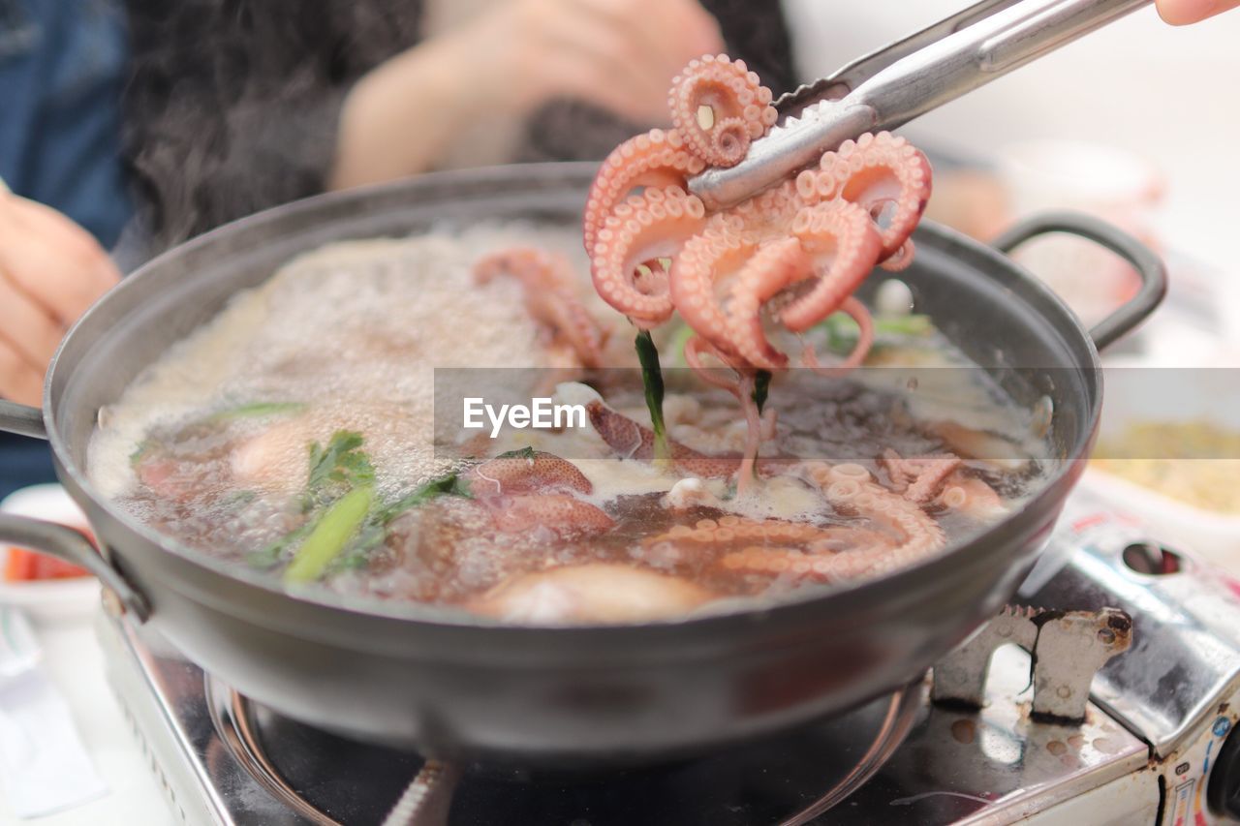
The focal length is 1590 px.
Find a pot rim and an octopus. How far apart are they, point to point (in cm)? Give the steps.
Pot rim: pixel (563, 631), depth ≈ 45.4 cm
Octopus: pixel (751, 237), depth ≈ 57.4 cm
Difference in the image plane ≈ 14.1 cm
Depth difference = 57.4 − 45.4 = 12.0 cm
Distance = √(difference in the image plane² + depth difference²) = √(14.1² + 12.0²) = 18.5 cm
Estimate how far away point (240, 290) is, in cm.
72.1
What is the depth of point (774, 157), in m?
0.568
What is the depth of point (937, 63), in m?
0.551
